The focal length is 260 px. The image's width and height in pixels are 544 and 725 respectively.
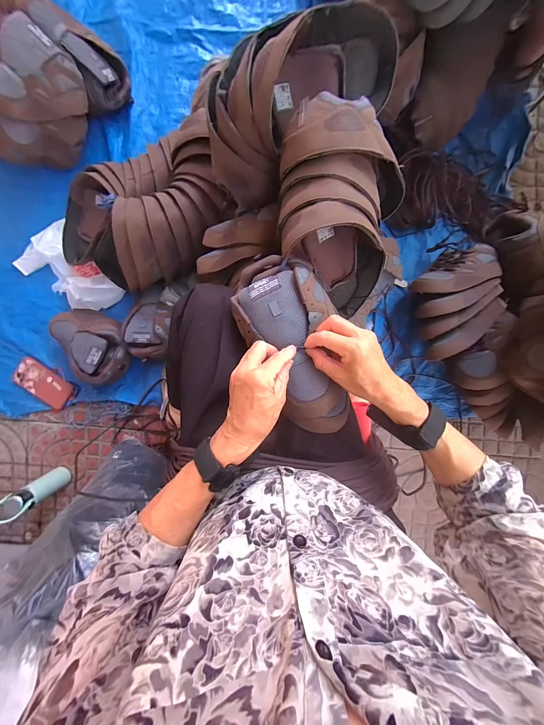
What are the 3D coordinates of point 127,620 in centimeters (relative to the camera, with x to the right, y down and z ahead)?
(-10.9, 19.5, 19.8)

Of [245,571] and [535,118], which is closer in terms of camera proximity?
[245,571]

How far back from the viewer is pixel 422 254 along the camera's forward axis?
0.726 meters

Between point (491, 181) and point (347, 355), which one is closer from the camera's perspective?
point (347, 355)

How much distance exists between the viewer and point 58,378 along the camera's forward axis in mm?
728

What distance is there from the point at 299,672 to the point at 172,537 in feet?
0.526

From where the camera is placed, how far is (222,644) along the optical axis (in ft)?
0.555

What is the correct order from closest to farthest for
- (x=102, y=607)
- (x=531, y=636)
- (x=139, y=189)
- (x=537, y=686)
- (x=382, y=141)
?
(x=537, y=686)
(x=531, y=636)
(x=102, y=607)
(x=382, y=141)
(x=139, y=189)

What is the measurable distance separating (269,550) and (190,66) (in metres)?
1.157

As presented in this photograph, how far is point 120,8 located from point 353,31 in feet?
2.798

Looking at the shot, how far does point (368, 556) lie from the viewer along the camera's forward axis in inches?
9.22

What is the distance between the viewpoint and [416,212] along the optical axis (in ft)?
2.263

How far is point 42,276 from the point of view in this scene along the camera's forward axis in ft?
2.440

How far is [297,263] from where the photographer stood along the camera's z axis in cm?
36.8

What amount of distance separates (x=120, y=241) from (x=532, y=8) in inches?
40.75

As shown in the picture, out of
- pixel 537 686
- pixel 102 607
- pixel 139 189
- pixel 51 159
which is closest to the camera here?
pixel 537 686

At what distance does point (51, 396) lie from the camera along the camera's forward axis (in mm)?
730

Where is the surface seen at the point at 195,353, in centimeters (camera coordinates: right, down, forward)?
(-10.6, -1.2, 36.3)

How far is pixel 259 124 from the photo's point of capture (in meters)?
0.355

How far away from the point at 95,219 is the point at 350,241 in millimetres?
635

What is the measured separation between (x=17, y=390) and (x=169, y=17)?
114.1 cm

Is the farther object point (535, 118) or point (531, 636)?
point (535, 118)

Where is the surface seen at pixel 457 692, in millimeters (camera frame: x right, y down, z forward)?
(107, 191, 151)
